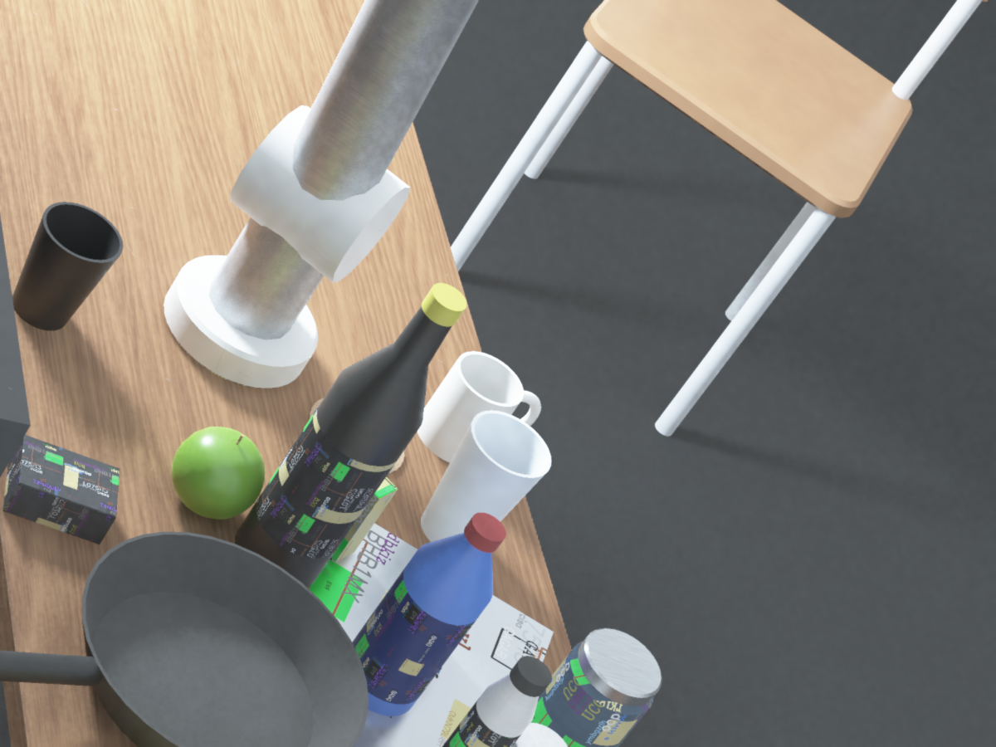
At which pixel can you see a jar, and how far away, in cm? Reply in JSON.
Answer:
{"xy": [599, 690], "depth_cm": 234.6}

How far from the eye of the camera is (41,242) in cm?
242.7

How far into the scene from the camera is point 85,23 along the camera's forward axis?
9.328 feet

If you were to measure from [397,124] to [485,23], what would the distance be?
2.403 m

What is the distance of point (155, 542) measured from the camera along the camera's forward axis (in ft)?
7.513

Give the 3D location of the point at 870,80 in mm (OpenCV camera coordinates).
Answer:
(534, -419, 4221)

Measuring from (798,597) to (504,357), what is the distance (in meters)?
0.524

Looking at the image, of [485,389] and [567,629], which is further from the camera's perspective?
[567,629]

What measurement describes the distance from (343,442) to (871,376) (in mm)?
2379

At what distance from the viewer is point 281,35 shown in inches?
118.52

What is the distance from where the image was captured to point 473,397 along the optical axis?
2586 millimetres

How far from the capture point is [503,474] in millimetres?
2464

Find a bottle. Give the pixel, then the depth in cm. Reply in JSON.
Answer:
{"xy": [504, 707], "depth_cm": 225.7}

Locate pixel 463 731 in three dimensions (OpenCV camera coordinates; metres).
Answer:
(-0.027, 0.278, 2.285)

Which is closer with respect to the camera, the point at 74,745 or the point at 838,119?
the point at 74,745

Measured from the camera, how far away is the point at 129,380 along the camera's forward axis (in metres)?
2.485

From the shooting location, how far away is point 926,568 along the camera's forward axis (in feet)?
13.954

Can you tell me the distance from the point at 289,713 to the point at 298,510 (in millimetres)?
166

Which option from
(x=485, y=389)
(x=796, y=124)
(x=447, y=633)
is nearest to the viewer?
(x=447, y=633)
